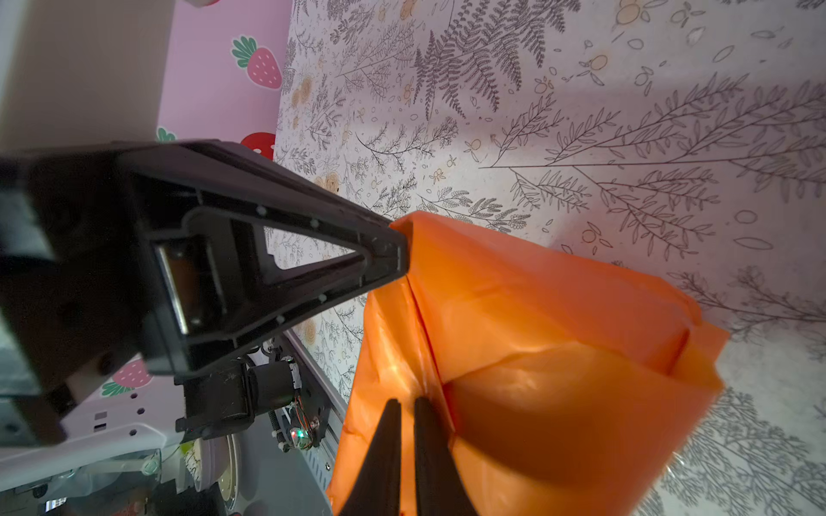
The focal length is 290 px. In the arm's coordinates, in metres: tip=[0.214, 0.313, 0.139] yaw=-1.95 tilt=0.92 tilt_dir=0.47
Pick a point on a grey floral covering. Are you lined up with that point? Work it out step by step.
Grey floral covering: at (617, 131)
Spot straight below the gripper: (553, 351)
Gap right in the picture ≈ 0.041 m
Gap up in the picture ≈ 0.123 m
Picture right, in the arm's axes = (cos(yaw), sin(yaw)) = (cos(-1.95), sin(-1.95)) = (-0.370, -0.929)
Picture up, in the arm's axes = (-sin(yaw), cos(yaw)) = (0.929, -0.370)
Move = gap right * picture right + gap up * picture up = 0.041 * (-0.370, -0.929) + 0.123 * (0.929, -0.370) = (0.099, -0.084) m
Target = tip + move = (0.214, 0.313) + (0.099, -0.084) = (0.313, 0.229) m
Length of the move = sqrt(0.099^2 + (-0.084)^2) = 0.130 m
Lined up (within 0.02 m)? 0.130 >= 0.02, so no
